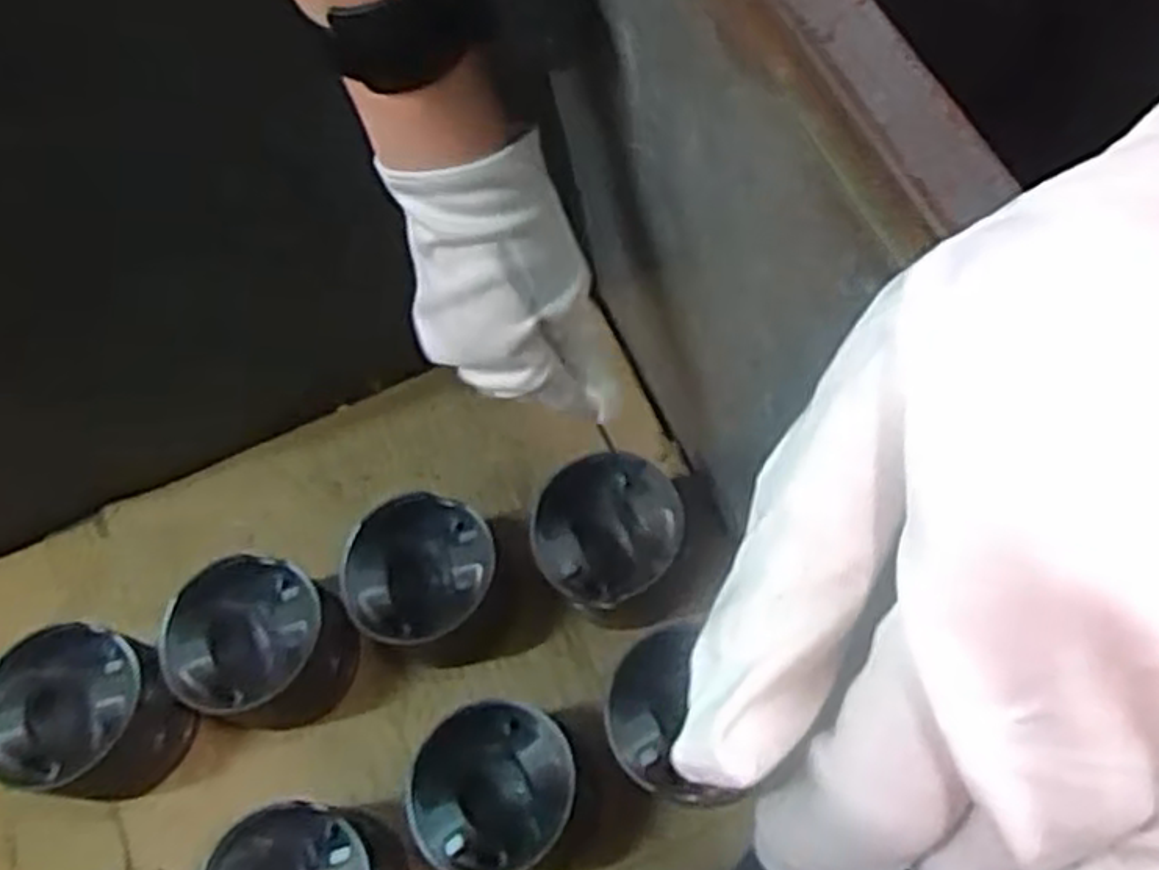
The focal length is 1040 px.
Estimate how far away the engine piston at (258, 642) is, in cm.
60.9
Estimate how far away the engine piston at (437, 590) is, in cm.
62.6
